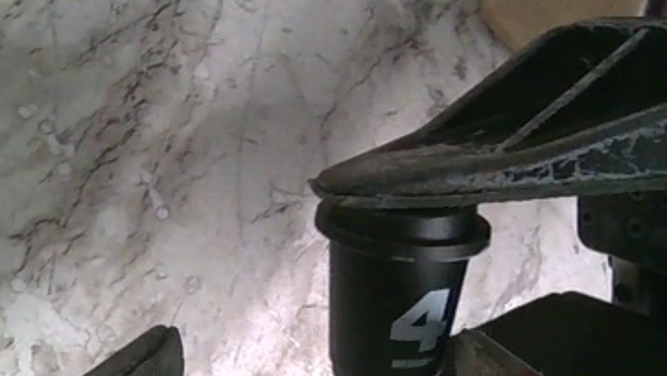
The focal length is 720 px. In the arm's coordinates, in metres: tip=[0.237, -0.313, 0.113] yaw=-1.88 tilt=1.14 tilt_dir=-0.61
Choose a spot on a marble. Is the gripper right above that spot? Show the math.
Marble: at (58, 52)
Going straight down, the gripper lands at: (131, 360)
Gap right in the image ≈ -0.031 m
Gap up in the image ≈ 0.103 m
Image right, in the arm's axes = (cos(yaw), sin(yaw)) = (cos(-1.88), sin(-1.88)) = (-0.304, -0.953)
Image up, in the arm's axes = (-sin(yaw), cos(yaw)) = (0.953, -0.304)
Move = gap right * image right + gap up * image up = -0.031 * (-0.304, -0.953) + 0.103 * (0.953, -0.304) = (0.108, -0.002) m
Goal = tip + move = (0.237, -0.313) + (0.108, -0.002) = (0.345, -0.315) m
Length of the move = sqrt(0.108^2 + (-0.002)^2) = 0.108 m
Lined up (within 0.02 m)? 0.108 >= 0.02, so no
